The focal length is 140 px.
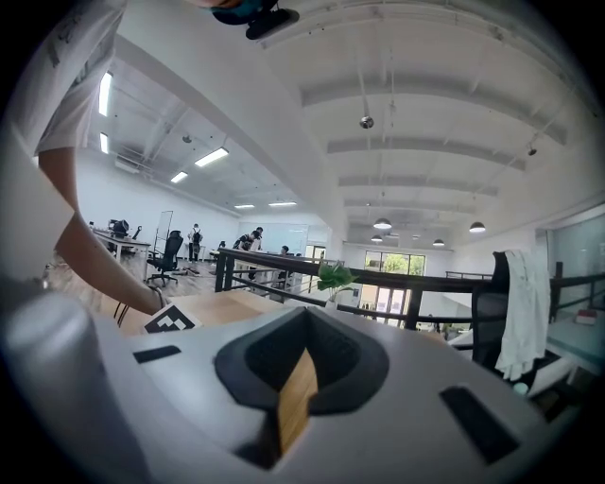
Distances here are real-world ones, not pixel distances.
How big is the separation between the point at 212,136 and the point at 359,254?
20.779 feet

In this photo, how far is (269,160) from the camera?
1635mm

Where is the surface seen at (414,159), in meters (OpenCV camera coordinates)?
(2.680, -1.965, 2.750)

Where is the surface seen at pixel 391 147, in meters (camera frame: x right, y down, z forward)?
(1.898, -2.010, 2.562)

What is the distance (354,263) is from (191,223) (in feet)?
22.230

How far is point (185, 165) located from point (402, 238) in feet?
28.997

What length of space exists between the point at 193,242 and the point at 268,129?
4797mm

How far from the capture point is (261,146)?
4.671ft

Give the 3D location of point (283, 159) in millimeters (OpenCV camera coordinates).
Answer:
(-316, -1110, 1828)

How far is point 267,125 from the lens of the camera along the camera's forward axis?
56.28 inches

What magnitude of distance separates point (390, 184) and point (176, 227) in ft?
24.455

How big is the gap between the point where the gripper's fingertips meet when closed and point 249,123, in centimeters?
176.1

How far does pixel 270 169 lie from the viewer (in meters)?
1.859

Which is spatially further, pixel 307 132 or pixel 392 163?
pixel 392 163

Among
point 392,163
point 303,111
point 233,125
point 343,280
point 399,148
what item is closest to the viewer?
point 343,280

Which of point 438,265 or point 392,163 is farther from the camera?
point 438,265

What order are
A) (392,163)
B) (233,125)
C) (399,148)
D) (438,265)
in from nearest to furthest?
(233,125), (399,148), (392,163), (438,265)

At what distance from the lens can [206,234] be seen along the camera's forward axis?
205.88 inches

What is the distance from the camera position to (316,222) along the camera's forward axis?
5527mm

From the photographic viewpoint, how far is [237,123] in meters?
1.076

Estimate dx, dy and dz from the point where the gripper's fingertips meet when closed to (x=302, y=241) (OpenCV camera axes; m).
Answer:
(-0.104, 0.052, 5.423)

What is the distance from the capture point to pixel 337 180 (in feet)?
14.295

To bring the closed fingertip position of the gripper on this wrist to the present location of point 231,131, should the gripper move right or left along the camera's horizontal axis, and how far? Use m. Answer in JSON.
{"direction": "left", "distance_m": 0.753}

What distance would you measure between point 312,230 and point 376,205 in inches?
102.89

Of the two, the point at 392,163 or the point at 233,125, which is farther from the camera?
the point at 392,163

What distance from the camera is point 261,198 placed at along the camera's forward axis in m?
5.985

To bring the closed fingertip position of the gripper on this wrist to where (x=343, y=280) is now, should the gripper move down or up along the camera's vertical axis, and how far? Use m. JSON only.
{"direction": "down", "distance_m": 0.104}
